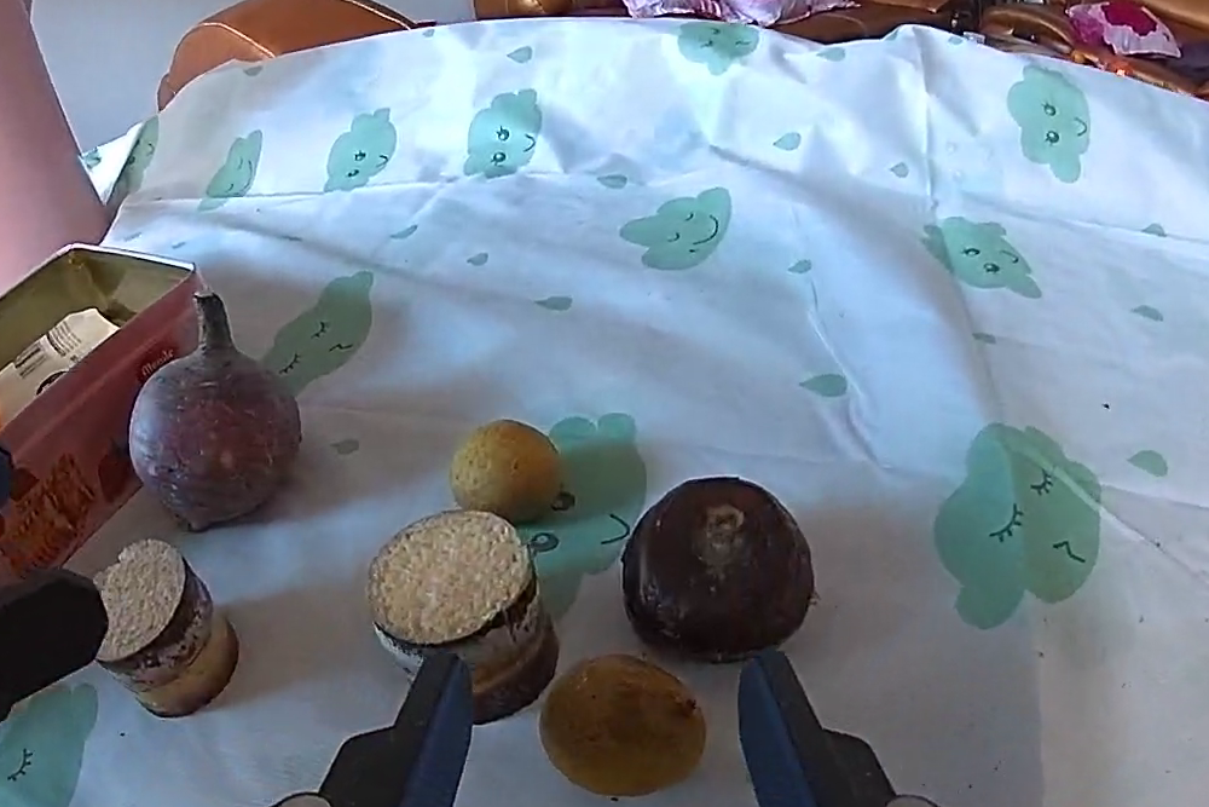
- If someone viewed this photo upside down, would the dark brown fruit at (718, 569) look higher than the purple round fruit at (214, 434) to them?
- Yes.
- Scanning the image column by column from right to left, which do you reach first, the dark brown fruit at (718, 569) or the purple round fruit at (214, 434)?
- The dark brown fruit.
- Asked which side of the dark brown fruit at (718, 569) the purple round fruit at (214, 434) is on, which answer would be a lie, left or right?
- Right.
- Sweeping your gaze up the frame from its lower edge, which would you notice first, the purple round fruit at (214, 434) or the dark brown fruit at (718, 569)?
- The dark brown fruit.
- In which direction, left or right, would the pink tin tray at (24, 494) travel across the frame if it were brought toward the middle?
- Right.
